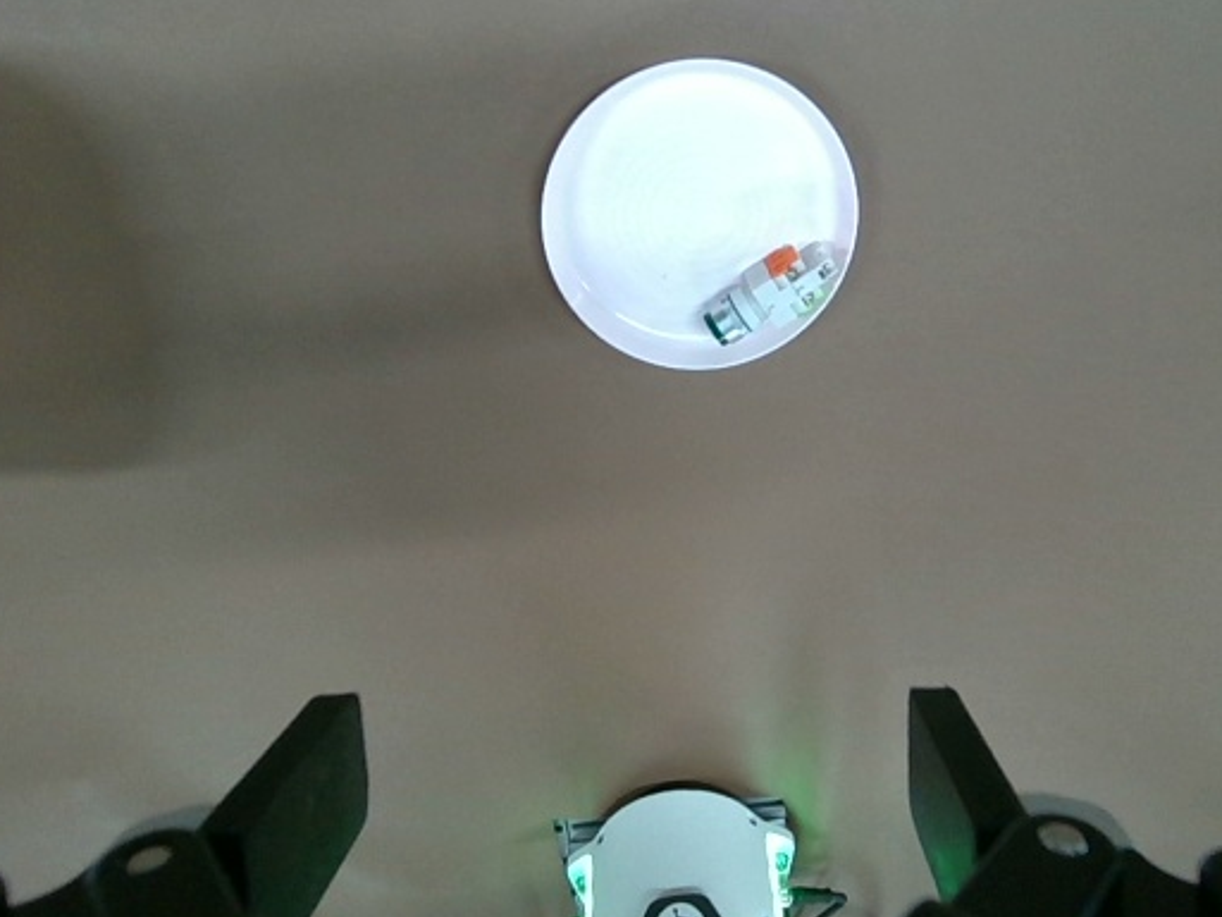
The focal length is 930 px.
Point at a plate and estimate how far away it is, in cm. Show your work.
Location: (700, 165)
Edges: (542, 214), (855, 214)
Apparent span = 855 - 542 = 313 px
Physical span ≈ 18.3 cm
Depth = focal length × physical span / apparent span = 930 × 18.3 / 313 = 54.4 cm
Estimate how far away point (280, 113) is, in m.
0.512
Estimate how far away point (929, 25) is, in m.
0.517
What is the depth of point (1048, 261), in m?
0.580
